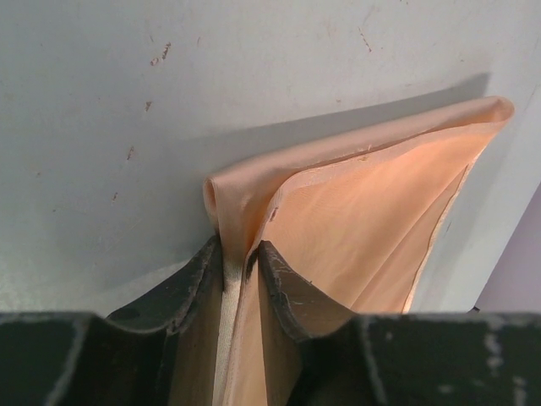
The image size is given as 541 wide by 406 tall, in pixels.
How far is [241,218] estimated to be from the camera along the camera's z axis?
142mm

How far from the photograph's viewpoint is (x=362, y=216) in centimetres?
21.8

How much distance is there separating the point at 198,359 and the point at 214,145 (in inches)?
2.92

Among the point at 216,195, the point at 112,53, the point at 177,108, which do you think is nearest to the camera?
the point at 112,53

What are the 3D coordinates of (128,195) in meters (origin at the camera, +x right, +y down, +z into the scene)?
(-0.046, -0.002, 0.113)

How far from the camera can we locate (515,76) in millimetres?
304

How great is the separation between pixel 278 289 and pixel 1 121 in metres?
0.079

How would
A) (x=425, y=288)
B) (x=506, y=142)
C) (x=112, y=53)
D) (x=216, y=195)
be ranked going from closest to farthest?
(x=112, y=53), (x=216, y=195), (x=506, y=142), (x=425, y=288)

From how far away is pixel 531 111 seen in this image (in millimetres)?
378

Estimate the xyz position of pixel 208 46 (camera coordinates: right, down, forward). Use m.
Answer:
(-0.019, -0.048, 0.111)

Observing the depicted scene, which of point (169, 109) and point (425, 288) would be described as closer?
point (169, 109)

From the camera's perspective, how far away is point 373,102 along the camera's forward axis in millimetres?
186

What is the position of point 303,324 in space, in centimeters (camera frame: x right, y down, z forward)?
(0.6, 2.2, 6.8)

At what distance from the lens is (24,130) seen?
3.36 inches

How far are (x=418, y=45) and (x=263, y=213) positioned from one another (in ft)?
0.400

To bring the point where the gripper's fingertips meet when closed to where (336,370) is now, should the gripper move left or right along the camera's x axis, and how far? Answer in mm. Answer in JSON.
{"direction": "right", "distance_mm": 22}

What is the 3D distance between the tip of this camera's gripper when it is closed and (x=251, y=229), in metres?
0.010

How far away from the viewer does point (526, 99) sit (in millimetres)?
350

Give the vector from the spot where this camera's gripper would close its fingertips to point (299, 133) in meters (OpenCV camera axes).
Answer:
(0.026, -0.048, 0.009)

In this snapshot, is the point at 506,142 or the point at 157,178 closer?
the point at 157,178

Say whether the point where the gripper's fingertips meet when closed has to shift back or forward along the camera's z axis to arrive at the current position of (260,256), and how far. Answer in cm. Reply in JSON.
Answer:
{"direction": "back", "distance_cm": 2.1}

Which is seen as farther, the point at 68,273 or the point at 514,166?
the point at 514,166

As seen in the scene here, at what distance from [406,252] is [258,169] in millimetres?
195

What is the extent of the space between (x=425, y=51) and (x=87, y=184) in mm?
182

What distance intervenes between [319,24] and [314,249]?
11.1cm

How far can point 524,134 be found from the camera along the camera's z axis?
0.398 m

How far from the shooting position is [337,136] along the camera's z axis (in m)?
0.173
